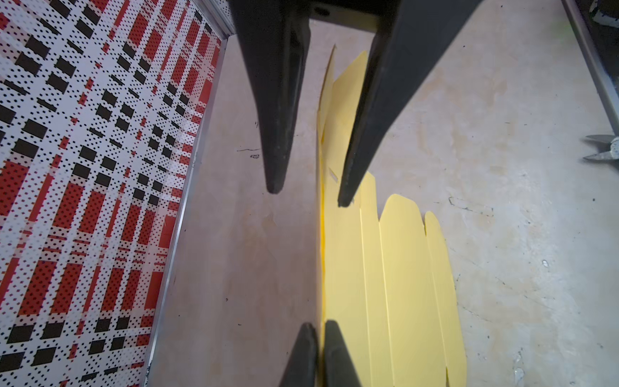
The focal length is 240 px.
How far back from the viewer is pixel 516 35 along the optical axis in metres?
0.39

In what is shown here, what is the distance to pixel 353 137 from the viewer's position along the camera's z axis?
8.7 cm

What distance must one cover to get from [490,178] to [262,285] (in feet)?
1.26

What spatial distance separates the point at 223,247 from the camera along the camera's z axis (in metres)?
0.46

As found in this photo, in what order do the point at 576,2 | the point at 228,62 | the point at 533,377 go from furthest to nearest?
1. the point at 228,62
2. the point at 576,2
3. the point at 533,377

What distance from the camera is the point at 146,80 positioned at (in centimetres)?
53.4

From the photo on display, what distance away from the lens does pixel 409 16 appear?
63mm

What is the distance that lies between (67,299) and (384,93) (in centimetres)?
53.6

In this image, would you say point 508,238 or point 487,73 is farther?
point 487,73

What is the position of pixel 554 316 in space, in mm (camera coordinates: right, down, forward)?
(284, 133, 265)

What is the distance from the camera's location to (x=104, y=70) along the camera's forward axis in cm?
45.9

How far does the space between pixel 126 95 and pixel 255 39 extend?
1.844 ft

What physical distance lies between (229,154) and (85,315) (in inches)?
13.96

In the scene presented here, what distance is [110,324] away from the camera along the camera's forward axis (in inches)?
17.16

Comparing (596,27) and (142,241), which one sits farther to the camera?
(142,241)

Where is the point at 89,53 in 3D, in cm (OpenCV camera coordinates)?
(-38.2, -22.8, 43.9)

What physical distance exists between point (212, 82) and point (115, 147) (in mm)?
316

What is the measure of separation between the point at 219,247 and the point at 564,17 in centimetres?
68.8

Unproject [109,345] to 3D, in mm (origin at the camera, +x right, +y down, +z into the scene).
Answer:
(-349, 249, 431)

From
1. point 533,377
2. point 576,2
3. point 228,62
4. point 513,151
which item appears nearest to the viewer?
point 533,377

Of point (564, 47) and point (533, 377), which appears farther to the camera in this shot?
point (564, 47)

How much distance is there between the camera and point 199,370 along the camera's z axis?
1.318ft

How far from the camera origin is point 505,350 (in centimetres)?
27.1
